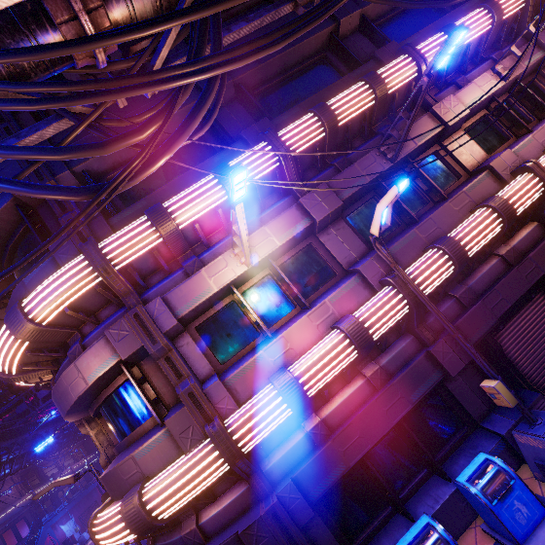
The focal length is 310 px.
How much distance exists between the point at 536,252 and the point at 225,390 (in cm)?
863

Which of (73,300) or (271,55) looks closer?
(73,300)

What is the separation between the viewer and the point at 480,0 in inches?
433

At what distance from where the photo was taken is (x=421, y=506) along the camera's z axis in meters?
6.65

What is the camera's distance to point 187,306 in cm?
700

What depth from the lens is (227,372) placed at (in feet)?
22.9

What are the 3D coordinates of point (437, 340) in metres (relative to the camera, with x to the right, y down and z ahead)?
(3.85, 1.61, 7.49)

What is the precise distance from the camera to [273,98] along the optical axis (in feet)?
32.2

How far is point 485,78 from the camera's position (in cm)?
1002

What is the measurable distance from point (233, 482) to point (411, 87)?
11.5 metres

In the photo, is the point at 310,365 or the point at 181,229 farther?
the point at 181,229

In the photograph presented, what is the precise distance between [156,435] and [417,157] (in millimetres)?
10063

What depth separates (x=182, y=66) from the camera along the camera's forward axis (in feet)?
15.0

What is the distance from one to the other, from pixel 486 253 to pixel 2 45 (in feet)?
35.9

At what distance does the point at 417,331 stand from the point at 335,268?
8.06ft

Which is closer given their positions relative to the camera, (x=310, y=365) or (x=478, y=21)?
(x=310, y=365)

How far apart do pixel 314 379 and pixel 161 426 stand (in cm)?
334

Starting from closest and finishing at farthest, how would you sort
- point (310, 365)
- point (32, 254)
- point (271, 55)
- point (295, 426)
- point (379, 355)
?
point (32, 254), point (310, 365), point (295, 426), point (379, 355), point (271, 55)

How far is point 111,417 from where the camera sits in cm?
751

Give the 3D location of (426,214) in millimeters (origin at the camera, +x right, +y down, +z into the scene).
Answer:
(4142, -1546, 8688)

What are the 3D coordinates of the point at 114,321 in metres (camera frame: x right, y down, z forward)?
(-3.69, 1.15, 7.02)

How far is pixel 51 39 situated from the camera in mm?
4553

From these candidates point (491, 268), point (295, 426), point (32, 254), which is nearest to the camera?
point (32, 254)
